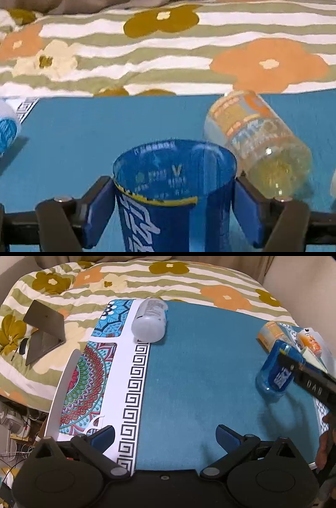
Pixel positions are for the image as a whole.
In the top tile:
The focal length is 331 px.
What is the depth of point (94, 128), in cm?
35.6
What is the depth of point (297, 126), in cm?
31.2
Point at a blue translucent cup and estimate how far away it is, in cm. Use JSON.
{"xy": [173, 211], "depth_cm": 11.7}
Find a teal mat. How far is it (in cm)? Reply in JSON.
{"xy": [87, 127], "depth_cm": 36.2}
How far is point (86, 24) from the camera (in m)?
1.177
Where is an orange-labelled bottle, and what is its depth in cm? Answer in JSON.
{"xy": [255, 140], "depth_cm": 22.0}
